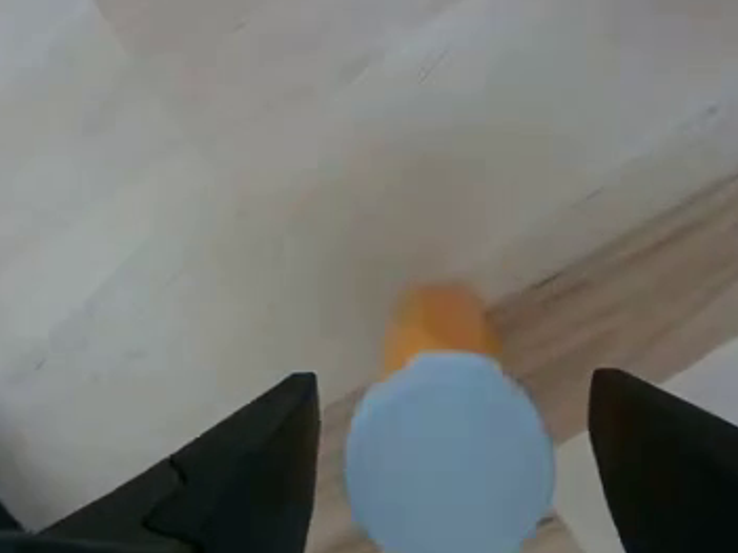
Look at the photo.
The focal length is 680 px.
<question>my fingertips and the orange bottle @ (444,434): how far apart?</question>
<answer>Around 2.6 centimetres to the orange bottle @ (444,434).</answer>
